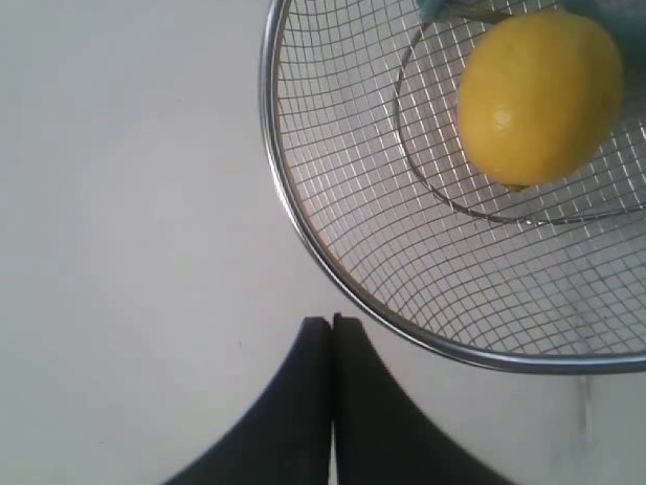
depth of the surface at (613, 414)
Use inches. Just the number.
9.8

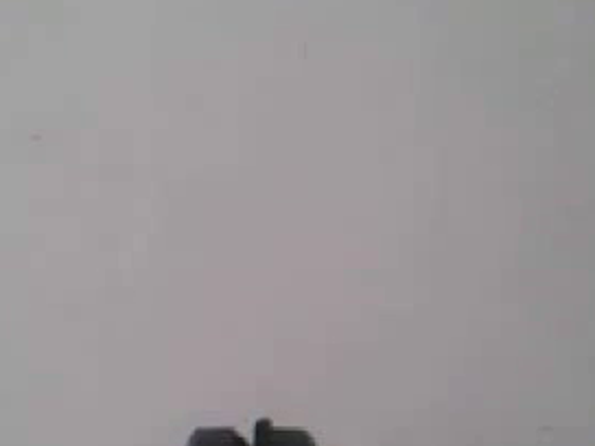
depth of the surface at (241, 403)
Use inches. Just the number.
9.7

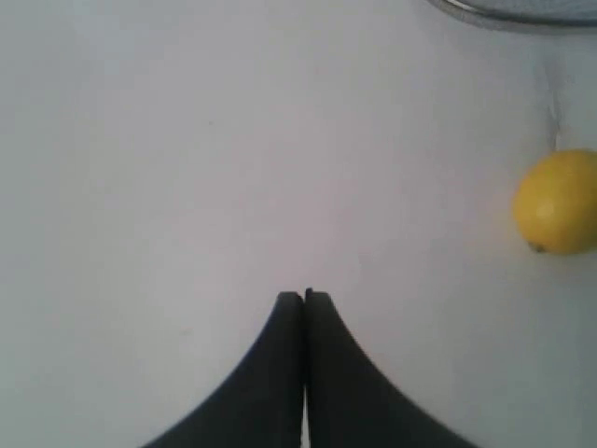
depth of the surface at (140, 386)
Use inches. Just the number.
11.4

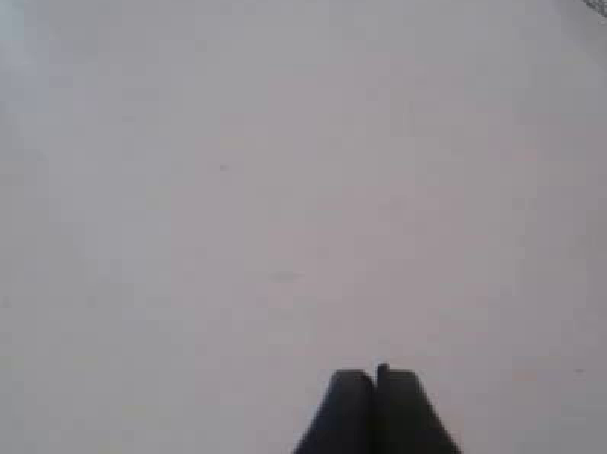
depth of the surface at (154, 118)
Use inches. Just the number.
13.9

